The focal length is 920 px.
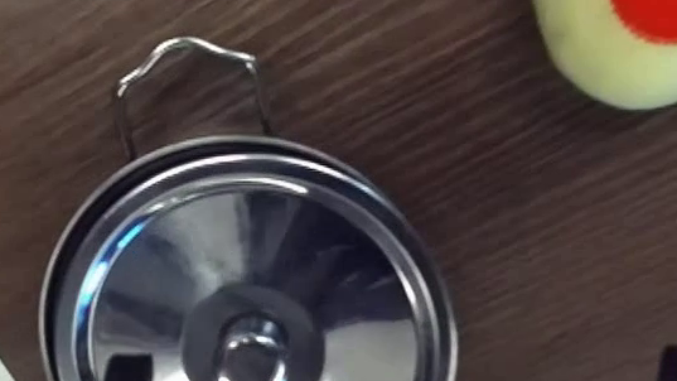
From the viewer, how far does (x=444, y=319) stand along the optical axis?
0.701ft

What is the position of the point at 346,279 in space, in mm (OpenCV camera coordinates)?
(2, 20, 210)

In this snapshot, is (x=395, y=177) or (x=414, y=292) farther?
(x=395, y=177)

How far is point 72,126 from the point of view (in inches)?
9.51

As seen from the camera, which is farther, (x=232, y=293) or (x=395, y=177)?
(x=395, y=177)

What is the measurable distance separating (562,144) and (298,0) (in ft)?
0.25

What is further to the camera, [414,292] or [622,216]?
[622,216]

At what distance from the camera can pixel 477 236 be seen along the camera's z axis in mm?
249

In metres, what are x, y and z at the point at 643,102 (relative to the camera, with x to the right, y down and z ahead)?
(0.067, -0.019, 0.214)

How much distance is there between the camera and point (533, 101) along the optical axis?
0.24 metres

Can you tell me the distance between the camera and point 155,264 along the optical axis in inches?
8.31

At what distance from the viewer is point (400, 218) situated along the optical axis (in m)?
0.21

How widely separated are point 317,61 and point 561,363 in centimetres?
10.6

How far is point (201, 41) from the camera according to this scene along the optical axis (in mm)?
237

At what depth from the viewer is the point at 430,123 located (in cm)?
24.3

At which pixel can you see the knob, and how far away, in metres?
(251, 360), 0.211 metres

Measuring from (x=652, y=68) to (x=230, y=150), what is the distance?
3.60 inches
